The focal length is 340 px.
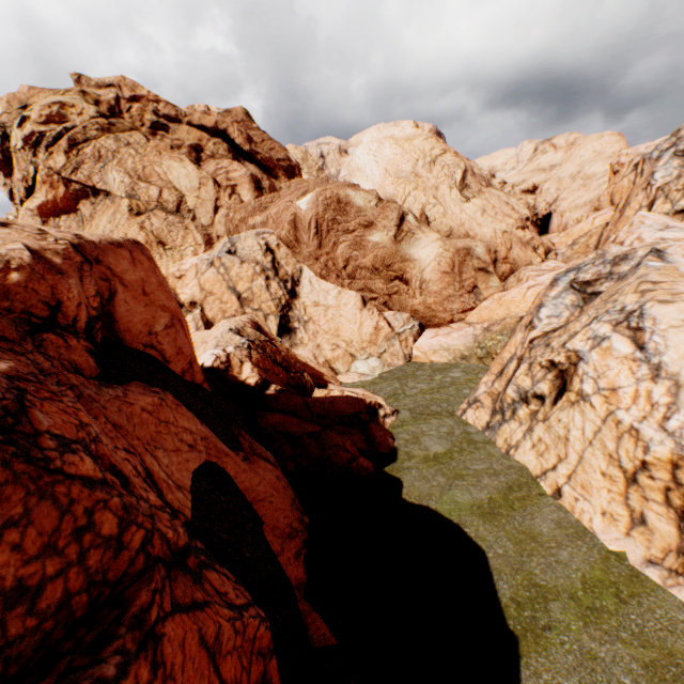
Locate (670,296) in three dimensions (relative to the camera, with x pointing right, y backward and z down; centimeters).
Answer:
(896, -933, -124)

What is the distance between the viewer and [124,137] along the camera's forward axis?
108 ft

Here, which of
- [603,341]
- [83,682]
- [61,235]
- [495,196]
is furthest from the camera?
[495,196]

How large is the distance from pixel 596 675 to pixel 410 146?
36.5m

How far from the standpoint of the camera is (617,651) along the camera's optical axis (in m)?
6.54

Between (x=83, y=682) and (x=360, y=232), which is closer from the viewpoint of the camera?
(x=83, y=682)

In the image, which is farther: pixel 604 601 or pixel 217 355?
pixel 217 355

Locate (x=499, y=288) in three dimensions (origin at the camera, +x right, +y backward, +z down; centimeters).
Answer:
(1316, -2855, -451)

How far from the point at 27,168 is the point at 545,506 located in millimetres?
45172

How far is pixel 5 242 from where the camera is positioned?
5.80 meters

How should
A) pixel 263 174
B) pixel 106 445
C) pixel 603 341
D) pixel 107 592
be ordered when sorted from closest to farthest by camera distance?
pixel 107 592 < pixel 106 445 < pixel 603 341 < pixel 263 174

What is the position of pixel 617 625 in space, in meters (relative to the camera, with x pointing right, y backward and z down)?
(5.60, -6.96, 5.77)

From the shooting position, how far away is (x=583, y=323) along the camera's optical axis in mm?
11078

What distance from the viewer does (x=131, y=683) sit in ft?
7.25

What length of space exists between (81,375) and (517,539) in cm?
1080

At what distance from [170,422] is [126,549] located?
12.7 ft

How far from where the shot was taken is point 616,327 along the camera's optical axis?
994 centimetres

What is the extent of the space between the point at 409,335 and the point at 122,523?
24.8 meters

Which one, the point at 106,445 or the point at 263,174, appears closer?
the point at 106,445

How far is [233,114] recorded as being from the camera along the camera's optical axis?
4716 centimetres

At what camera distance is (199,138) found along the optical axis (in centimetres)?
3853

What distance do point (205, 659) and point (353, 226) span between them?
27293mm

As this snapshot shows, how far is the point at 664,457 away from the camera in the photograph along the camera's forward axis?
8039 mm
